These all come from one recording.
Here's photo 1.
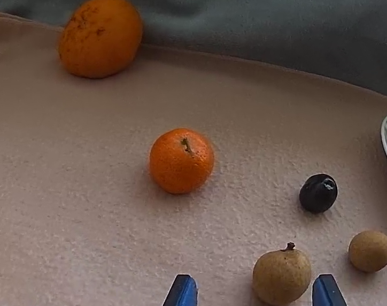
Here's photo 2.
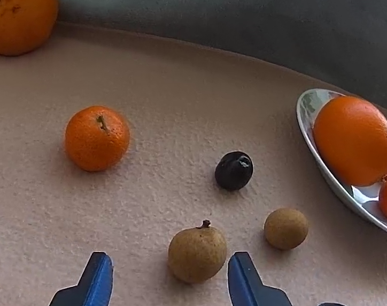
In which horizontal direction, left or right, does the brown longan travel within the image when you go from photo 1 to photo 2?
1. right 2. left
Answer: 2. left
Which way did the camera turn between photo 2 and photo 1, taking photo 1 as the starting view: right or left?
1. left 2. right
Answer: 2. right
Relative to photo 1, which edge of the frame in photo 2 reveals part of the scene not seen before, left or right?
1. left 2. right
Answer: 2. right
